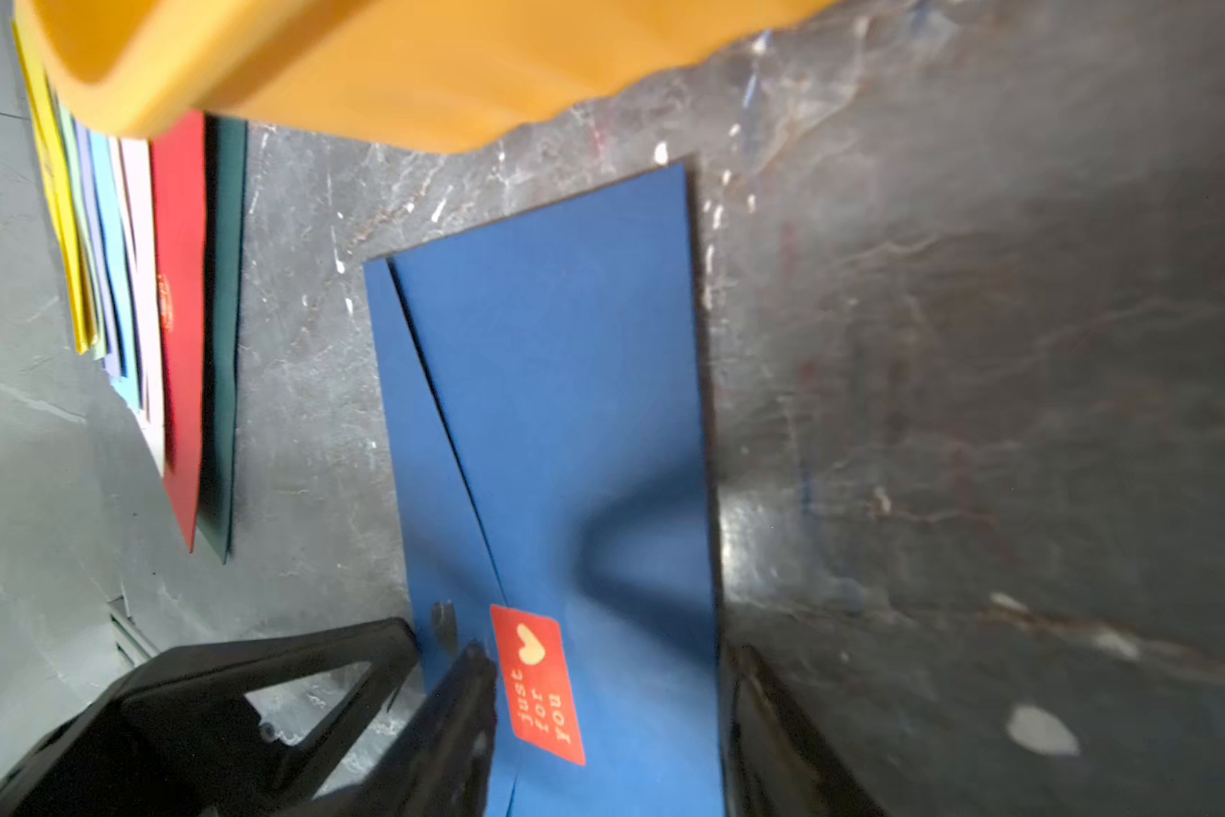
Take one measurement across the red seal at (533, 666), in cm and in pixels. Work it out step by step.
Physical size ≈ 3.8 cm
Opposite edges: (523, 612), (550, 752)
Apparent size = sqrt((550 - 523)^2 + (752 - 612)^2) = 143 px
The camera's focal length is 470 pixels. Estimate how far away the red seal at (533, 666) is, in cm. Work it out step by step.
Depth = focal length * physical size / apparent size = 470 * 3.8 / 143 = 12.5 cm
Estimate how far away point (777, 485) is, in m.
0.085
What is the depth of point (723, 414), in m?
0.089
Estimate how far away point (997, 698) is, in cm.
7.1
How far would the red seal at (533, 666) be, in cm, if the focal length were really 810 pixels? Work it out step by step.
Depth = focal length * physical size / apparent size = 810 * 3.8 / 143 = 21.5 cm
